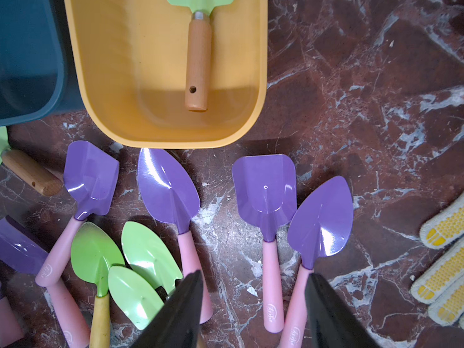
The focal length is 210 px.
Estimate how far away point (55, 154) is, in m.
0.276
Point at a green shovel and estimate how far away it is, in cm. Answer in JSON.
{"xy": [96, 253], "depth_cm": 29.0}
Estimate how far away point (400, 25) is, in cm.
20.7
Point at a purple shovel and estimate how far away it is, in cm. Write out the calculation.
Pixel: (264, 179)
Opposite edges: (261, 155), (283, 307)
Size in pixels = √((283 - 261)² + (307 - 155)²) = 154 px
Physical size ≈ 18.0 cm
Distance from the camera = focal length × physical size / size in pixels = 210 × 18.0 / 154 = 24.5 cm
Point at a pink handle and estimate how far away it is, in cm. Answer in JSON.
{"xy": [271, 270], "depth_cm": 25.3}
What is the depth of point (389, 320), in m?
0.270
